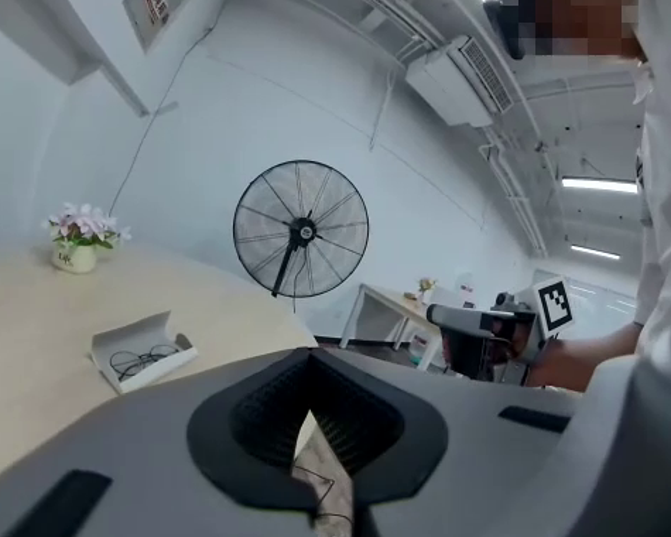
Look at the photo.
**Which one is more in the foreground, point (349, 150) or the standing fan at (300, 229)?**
The standing fan at (300, 229).

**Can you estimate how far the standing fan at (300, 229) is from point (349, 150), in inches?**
My estimate is 44.8in.

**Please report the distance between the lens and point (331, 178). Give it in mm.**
1125mm.

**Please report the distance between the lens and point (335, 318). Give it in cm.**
Looks like 224.4cm.

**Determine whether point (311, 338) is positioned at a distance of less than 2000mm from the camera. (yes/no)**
Yes

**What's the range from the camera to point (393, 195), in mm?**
Point (393, 195) sits about 2188mm away.

